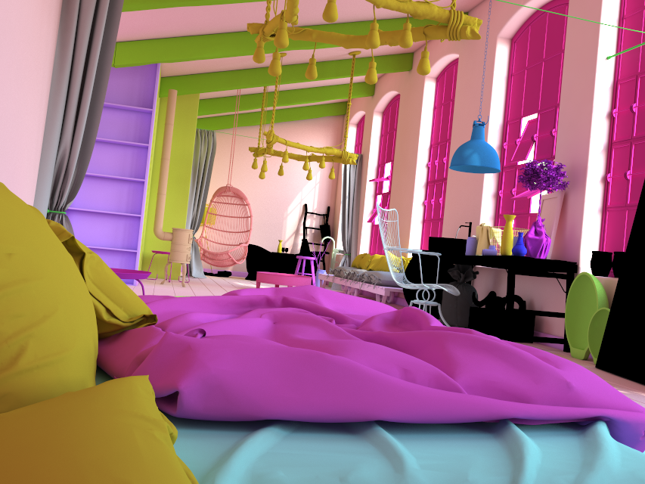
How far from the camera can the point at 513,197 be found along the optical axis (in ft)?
24.0

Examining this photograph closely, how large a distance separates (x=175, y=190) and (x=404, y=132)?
3.92m

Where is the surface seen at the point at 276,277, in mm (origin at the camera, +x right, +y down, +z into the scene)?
(-703, 547, 10242)

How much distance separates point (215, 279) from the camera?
1253 cm

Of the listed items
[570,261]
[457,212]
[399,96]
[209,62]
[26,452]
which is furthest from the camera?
[399,96]

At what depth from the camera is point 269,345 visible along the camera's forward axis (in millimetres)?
1639

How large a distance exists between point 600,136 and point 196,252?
8.08 metres

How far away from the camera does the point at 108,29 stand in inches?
176

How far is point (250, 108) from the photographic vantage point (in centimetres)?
1242

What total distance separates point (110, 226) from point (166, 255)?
214 cm

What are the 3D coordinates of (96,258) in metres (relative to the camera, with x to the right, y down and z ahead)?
(-0.73, 0.05, 2.16)

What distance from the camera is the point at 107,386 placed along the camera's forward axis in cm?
126

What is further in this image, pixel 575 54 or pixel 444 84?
pixel 444 84

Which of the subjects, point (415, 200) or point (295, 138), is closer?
point (415, 200)

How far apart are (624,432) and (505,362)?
479mm

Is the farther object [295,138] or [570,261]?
[295,138]

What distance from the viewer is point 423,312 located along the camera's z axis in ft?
7.64

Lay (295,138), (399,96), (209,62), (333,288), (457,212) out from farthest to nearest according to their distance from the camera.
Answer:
(295,138), (333,288), (399,96), (209,62), (457,212)

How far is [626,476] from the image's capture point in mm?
1569

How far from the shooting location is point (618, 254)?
5613mm

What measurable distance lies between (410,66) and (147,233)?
5.10m

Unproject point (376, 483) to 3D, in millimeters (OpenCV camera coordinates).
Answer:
(112, 497, 1384)

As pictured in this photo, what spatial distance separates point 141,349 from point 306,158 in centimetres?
842
